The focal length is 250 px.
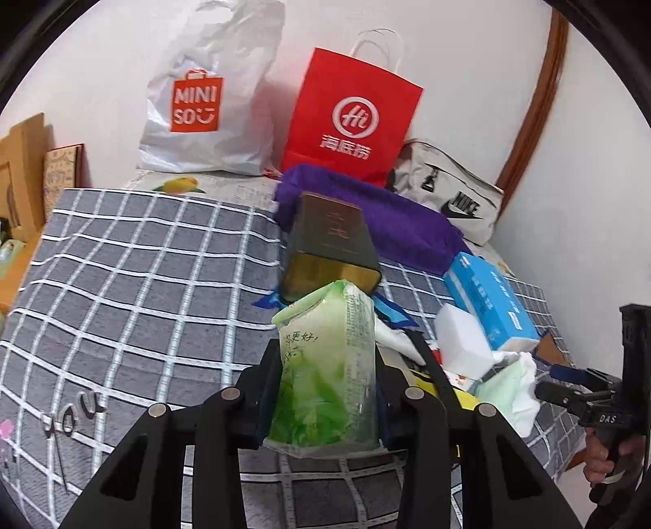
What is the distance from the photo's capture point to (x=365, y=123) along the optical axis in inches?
15.85

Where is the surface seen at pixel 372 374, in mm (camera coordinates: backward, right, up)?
(-95, 21, -37)

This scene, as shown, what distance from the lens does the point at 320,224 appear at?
8.91 inches

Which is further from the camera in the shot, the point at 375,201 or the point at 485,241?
the point at 485,241

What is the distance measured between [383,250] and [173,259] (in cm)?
25.7

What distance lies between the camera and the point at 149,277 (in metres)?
0.192

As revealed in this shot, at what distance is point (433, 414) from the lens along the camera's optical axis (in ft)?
0.221

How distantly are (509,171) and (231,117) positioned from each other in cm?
84.5

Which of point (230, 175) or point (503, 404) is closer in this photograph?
point (503, 404)

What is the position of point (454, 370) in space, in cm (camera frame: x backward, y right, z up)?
(-21.1, 13.2, -8.7)

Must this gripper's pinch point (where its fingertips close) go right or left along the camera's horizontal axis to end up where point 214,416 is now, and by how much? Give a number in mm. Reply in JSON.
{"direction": "left", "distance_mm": 34}

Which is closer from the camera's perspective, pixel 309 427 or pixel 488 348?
pixel 309 427

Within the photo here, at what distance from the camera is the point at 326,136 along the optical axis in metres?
0.419

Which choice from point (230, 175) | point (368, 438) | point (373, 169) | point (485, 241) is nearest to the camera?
point (368, 438)

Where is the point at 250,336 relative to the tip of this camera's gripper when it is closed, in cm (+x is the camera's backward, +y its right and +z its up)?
(-5.4, -5.4, -0.7)

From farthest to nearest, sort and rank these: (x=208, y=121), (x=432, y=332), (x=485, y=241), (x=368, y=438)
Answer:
(x=485, y=241), (x=208, y=121), (x=432, y=332), (x=368, y=438)

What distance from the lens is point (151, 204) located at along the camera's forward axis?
0.792 feet

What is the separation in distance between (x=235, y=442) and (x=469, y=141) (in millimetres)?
837

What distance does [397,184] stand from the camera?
53.0 centimetres

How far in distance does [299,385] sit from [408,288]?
0.791ft

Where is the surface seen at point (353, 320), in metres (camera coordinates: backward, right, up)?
(-0.101, 0.013, -0.015)

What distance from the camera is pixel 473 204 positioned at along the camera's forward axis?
0.507 meters

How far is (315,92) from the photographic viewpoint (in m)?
0.357

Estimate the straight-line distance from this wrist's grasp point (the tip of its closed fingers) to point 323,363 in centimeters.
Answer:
3.7

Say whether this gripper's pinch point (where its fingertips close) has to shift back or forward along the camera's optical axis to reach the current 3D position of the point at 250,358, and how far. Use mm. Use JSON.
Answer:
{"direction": "forward", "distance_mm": 40}

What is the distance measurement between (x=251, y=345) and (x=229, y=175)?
0.345 m

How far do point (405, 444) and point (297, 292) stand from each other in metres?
0.165
